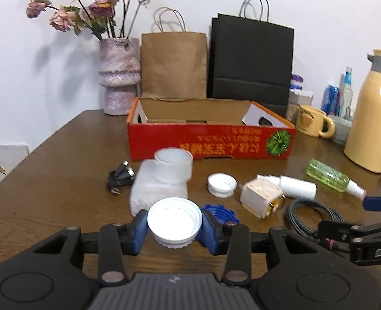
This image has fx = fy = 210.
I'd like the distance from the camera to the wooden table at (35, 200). ~9.6 inches
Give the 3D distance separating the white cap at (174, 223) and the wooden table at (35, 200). ~9.5 inches
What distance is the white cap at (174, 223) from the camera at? ~5.5 inches
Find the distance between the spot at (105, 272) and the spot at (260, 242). ~3.0 inches
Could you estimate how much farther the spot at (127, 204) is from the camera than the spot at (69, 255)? ~7.8 inches
